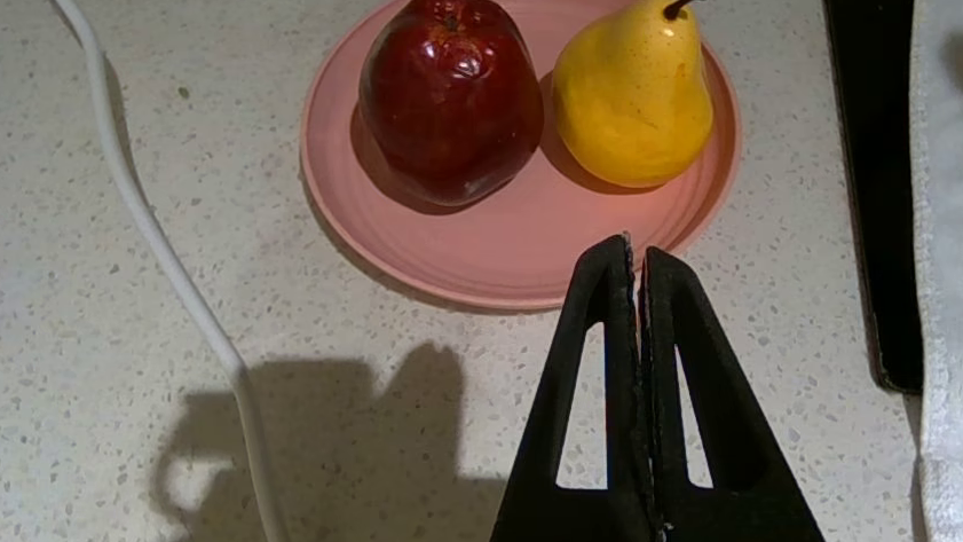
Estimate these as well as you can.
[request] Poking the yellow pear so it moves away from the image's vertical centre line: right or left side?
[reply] Left
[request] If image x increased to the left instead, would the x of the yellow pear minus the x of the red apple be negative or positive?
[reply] Negative
